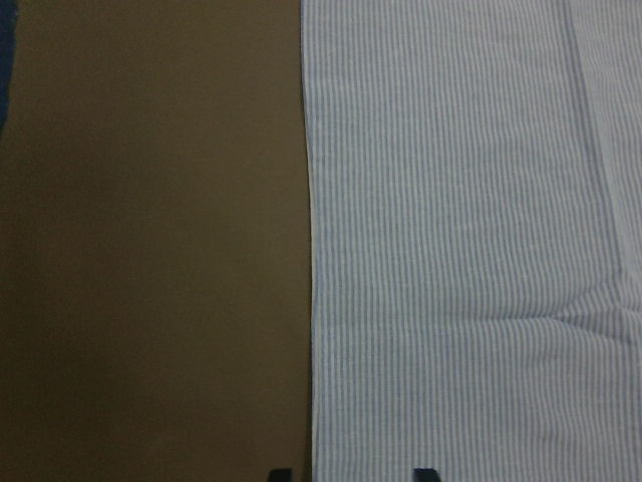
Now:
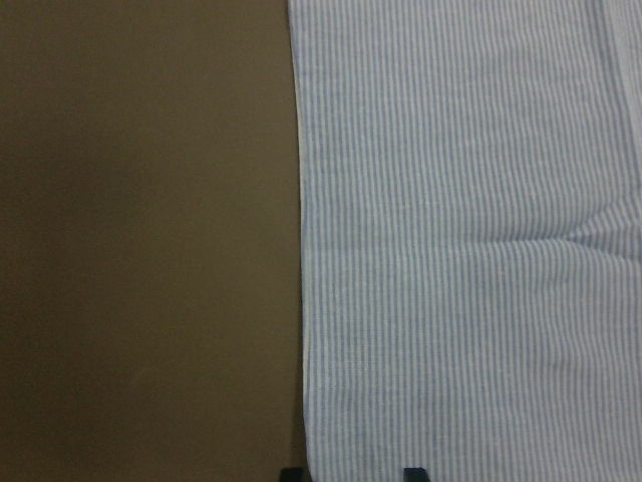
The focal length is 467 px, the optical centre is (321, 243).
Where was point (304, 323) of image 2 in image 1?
[313, 396]
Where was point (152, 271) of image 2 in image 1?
[172, 344]
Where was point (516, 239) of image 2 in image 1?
[509, 318]
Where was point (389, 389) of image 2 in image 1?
[391, 459]
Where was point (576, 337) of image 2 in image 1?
[563, 411]
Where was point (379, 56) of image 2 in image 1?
[386, 145]
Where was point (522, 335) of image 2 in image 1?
[514, 409]
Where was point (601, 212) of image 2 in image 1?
[586, 294]
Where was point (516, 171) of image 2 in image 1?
[509, 254]
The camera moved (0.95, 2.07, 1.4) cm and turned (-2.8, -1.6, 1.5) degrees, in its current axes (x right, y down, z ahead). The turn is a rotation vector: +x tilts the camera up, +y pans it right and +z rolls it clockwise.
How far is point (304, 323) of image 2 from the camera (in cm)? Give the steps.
Same point in image 1: (313, 396)
Lens distortion: small
With the camera's turn undone = (313, 396) rotated by (2.8, 1.6, -1.5) degrees = (330, 371)
Parallax in y = 371 - 323 = 48 px
Pixels from centre = 371 - 243 = 128 px
Depth = (focal length * move down - pixels from centre * move ahead) / parallax = (467 * 2.07 - 128 * 1.4) / 48 = (966.69 - 179.2) / 48 = 787.49 / 48 = 16.4 cm
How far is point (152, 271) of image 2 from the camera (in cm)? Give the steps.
Same point in image 1: (172, 344)
Lens distortion: small
With the camera's turn undone = (172, 344) rotated by (2.8, 1.6, -1.5) degrees = (190, 323)
Parallax in y = 323 - 271 = 52 px
Pixels from centre = 323 - 243 = 80 px
Depth = (focal length * move down - pixels from centre * move ahead) / parallax = (467 * 2.07 - 80 * 1.4) / 52 = (966.69 - 112) / 52 = 854.69 / 52 = 16.4 cm
